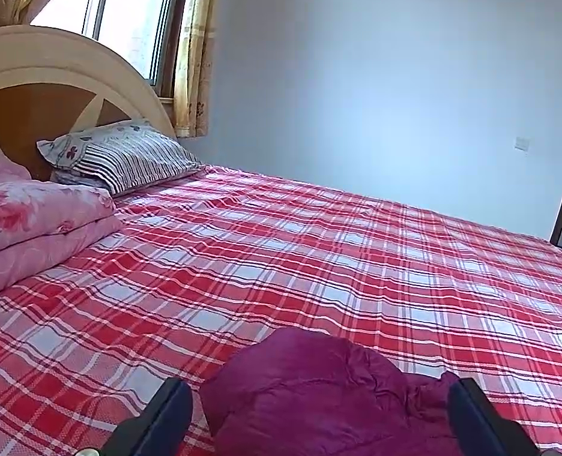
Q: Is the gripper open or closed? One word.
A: Open
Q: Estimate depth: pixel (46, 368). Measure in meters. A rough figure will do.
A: I'd say 0.3 m.
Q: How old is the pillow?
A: I can't tell the pillow's age from the photo.
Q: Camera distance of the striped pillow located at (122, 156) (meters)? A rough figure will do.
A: That's 1.0 m.
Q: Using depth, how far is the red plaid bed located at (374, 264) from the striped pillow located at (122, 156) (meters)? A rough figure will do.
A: It's about 0.8 m.
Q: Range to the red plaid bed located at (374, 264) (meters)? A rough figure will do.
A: Its depth is about 0.8 m.
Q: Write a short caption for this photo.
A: Purple garment on a plaid-covered bed
